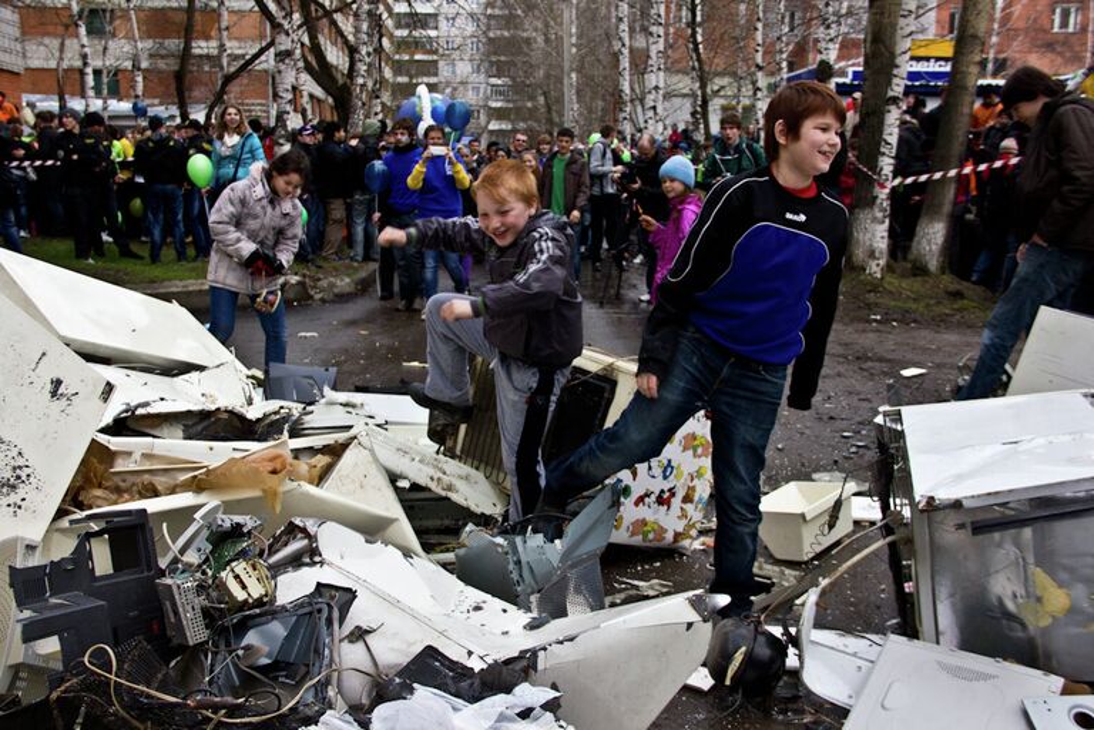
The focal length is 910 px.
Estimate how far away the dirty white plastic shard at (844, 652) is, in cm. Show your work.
Edge pixels: (818, 586), (848, 709)
Physical size ≈ 38.3 cm
Size in the image = √((848 - 818)² + (709 - 586)²) = 127 px
Depth = focal length · physical size / size in the image = 910 · 38.3 / 127 = 274.4 cm
